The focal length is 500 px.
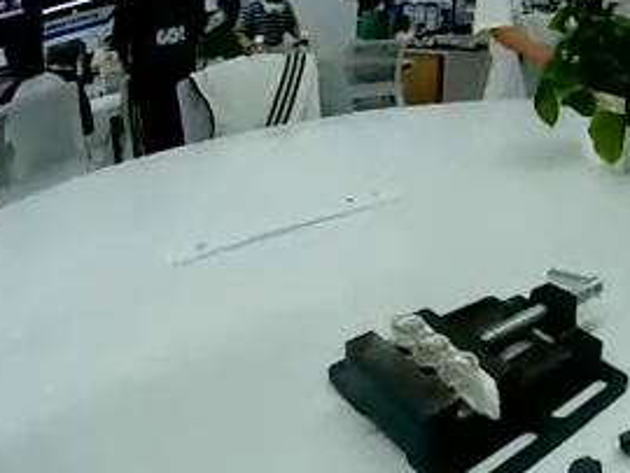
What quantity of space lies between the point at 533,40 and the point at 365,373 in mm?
1546

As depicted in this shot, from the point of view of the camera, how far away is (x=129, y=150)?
231.1cm

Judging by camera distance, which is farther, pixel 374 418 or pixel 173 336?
pixel 173 336

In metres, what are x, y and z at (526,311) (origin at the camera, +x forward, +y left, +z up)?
(0.289, -0.133, -0.047)

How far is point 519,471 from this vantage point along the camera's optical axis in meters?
0.213

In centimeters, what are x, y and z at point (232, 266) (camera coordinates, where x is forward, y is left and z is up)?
(48.8, 8.3, -2.7)

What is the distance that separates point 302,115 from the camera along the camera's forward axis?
1.217 m

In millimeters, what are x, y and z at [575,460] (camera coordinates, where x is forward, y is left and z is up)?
(204, -126, -113)

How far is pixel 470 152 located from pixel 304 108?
0.531m

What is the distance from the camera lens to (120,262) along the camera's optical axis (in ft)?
1.772

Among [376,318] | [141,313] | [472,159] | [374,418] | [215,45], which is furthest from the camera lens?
[215,45]

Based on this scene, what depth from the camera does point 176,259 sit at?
0.523 metres

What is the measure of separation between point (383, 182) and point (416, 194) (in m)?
0.070

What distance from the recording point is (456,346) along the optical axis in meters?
0.255

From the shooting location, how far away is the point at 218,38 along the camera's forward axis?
3051mm

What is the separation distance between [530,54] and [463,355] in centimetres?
149.3

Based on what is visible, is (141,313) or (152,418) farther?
(141,313)

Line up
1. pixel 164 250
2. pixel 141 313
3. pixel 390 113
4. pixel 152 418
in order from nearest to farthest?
pixel 152 418 → pixel 141 313 → pixel 164 250 → pixel 390 113

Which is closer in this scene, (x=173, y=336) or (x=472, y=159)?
(x=173, y=336)

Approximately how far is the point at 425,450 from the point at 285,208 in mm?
433

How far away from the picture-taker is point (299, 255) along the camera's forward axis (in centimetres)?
49.1

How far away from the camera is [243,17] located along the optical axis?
3.849 metres

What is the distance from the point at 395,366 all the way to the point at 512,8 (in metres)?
1.599
